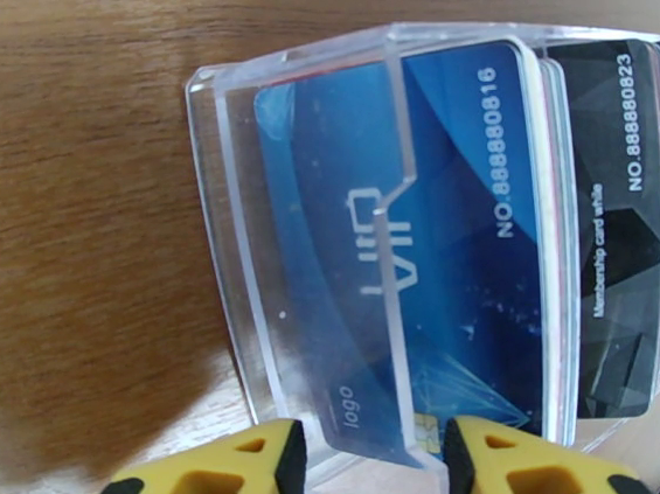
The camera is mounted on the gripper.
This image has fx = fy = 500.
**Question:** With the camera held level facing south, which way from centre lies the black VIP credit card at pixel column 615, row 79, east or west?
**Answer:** west

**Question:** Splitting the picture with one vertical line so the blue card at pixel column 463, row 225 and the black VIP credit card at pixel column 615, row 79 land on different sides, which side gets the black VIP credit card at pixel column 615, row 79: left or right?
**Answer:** right

